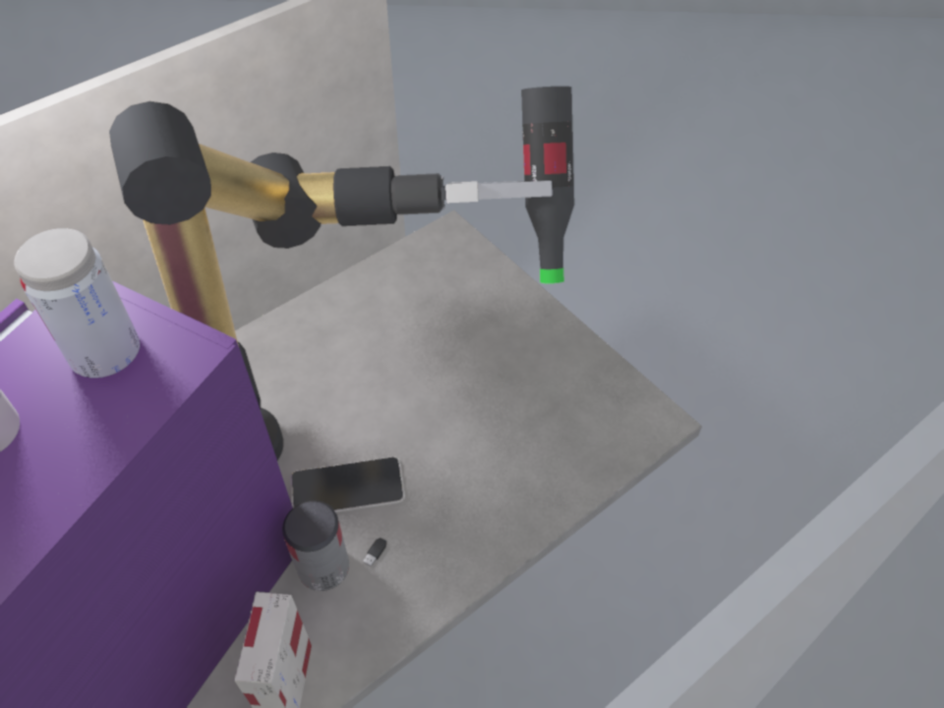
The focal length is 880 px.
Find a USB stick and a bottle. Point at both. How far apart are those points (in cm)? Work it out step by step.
USB stick: at (375, 551), depth ≈ 113.1 cm
Bottle: at (552, 166), depth ≈ 103.4 cm
Offset in the image plane ≈ 52.2 cm
Depth offset = 113.1 − 103.4 = 9.7 cm
Total distance = √(offset in the image plane² + depth offset²) = √(52.2² + 9.7²) = 53.1 cm
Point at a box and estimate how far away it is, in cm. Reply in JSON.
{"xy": [273, 654], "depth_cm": 90.0}
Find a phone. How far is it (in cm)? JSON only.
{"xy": [351, 485], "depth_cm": 118.9}
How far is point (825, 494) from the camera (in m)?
1.98
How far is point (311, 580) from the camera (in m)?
1.08
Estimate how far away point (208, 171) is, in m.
0.86
